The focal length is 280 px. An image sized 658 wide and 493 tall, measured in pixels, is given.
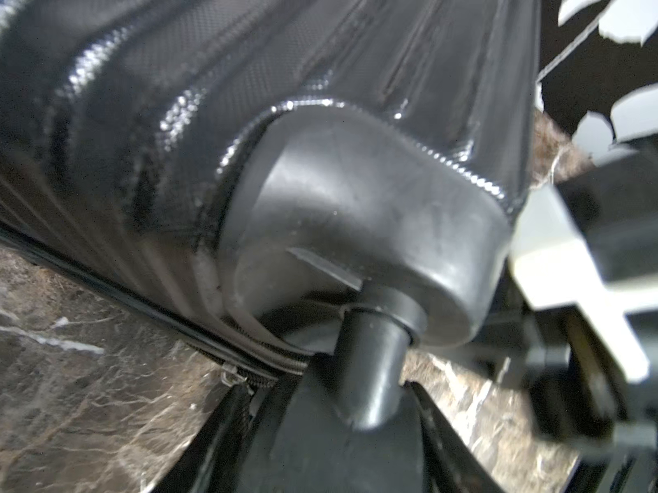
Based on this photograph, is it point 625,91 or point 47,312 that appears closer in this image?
point 47,312

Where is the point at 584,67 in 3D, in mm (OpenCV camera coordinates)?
(461, -304, 510)

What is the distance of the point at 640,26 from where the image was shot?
444 mm

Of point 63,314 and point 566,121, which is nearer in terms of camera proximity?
point 63,314

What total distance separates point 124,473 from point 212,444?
20.5 cm

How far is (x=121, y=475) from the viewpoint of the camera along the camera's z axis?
0.638 feet

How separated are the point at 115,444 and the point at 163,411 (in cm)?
3.4

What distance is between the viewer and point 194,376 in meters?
0.227

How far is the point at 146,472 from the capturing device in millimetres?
198

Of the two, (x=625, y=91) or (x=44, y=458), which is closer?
(x=44, y=458)

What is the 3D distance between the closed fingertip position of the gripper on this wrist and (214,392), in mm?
172

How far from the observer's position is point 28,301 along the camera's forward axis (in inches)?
8.55

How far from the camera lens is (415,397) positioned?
0.236 ft

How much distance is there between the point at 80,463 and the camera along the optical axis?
191 mm

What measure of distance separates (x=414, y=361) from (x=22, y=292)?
349 millimetres

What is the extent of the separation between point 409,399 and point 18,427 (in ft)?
0.922

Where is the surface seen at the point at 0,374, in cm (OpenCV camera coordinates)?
(-24.3, 8.9, 19.7)

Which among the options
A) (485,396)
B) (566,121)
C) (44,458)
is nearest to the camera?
(44,458)

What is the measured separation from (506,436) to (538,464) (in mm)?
36

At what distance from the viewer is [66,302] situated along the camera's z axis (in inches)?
8.80

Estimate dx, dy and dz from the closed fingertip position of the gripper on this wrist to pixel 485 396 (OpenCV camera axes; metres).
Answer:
(0.159, 0.092, 0.190)

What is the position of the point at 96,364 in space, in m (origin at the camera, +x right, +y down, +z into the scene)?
(-0.184, 0.087, 0.214)

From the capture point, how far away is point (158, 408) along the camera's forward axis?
0.701 feet

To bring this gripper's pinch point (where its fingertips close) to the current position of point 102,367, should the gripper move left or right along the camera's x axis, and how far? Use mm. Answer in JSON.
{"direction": "left", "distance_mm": 176}

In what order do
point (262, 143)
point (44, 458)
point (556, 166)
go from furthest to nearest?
point (556, 166), point (44, 458), point (262, 143)

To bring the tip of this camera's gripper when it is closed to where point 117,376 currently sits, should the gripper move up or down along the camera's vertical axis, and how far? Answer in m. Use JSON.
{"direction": "down", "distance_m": 0.048}

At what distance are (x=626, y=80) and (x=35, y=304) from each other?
84.7cm
